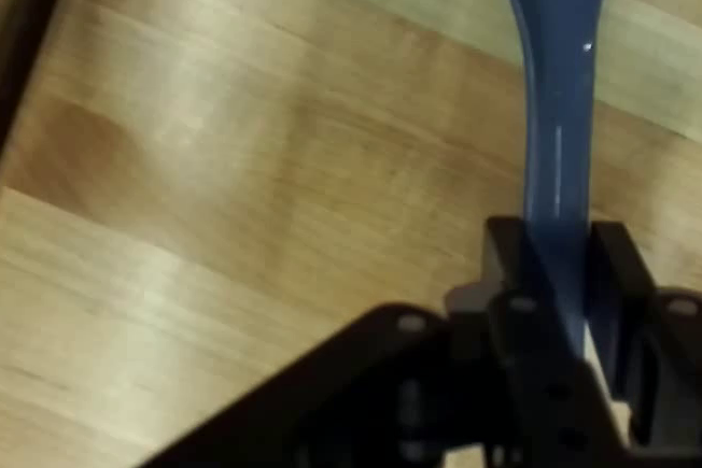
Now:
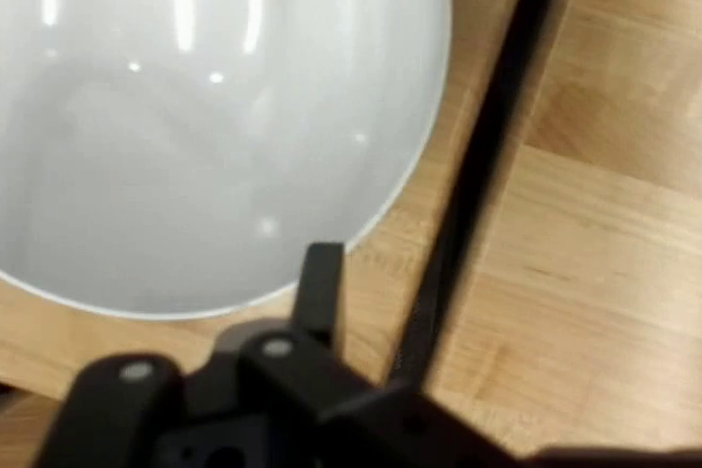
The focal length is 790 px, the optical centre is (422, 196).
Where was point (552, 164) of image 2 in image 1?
[48, 218]
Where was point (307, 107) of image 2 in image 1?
out of view
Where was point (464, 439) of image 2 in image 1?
on the gripper
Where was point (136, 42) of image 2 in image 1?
out of view
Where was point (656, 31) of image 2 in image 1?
[189, 47]
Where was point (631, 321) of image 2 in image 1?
hidden
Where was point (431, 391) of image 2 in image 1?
out of view
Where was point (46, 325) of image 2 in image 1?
out of view
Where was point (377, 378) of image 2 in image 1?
out of view
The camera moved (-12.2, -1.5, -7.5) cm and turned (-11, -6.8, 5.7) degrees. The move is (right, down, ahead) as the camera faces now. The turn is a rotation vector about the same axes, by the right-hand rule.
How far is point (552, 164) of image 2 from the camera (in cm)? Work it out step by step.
Match in image 1: (48, 218)
Lens distortion: small
Corrected for the turn = (48, 218) rotated by (11, 6.8, -5.7) degrees = (151, 99)
Parallax in x = 151 - 552 = -401 px
Pixels from centre = 151 - 422 = -271 px
Depth = (focal length * move right - pixels from centre * move ahead) / parallax = (790 * (-12.2) - (-271) * (-7.5)) / (-401) = (-9638 - 2032.5) / (-401) = -11670.5 / (-401) = 29.1 cm
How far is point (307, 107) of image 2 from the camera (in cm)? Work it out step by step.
Match in image 1: out of view, so can't triangulate
Depth by eye ~ 25.7 cm
